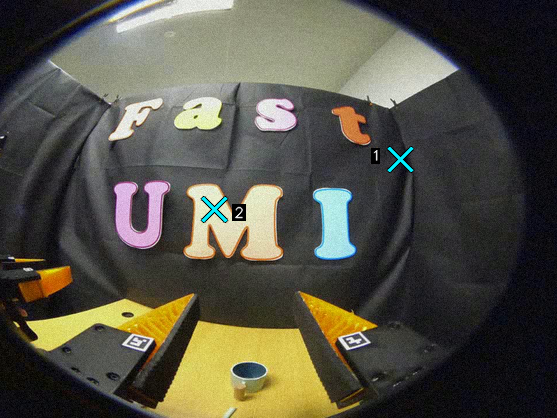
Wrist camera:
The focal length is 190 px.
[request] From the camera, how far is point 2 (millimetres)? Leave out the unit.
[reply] 672
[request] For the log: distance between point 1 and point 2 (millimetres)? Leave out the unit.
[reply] 982
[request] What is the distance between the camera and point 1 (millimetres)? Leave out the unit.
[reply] 830
